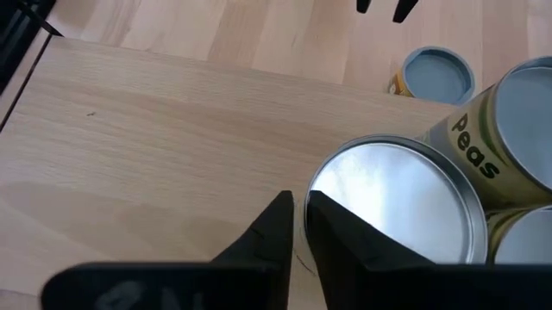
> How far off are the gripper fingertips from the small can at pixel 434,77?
about 22.2cm
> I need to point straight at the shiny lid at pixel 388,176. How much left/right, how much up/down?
3.4cm to the right / 0.9cm up
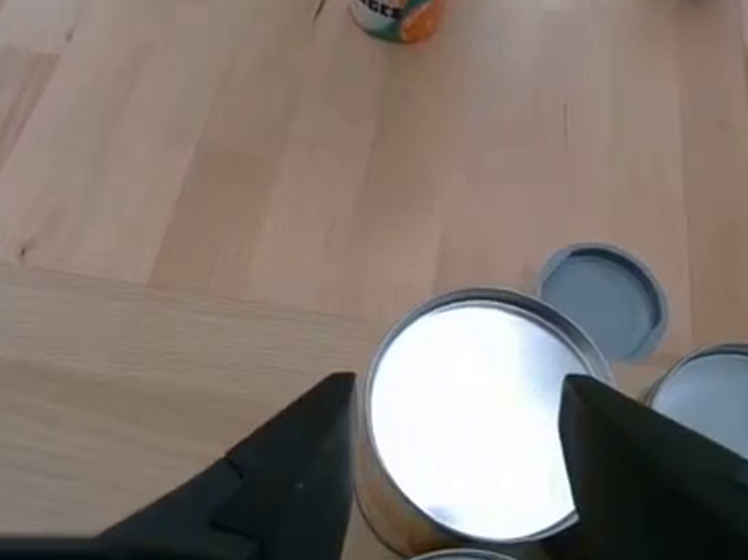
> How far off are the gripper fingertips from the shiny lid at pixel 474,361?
about 6.9cm
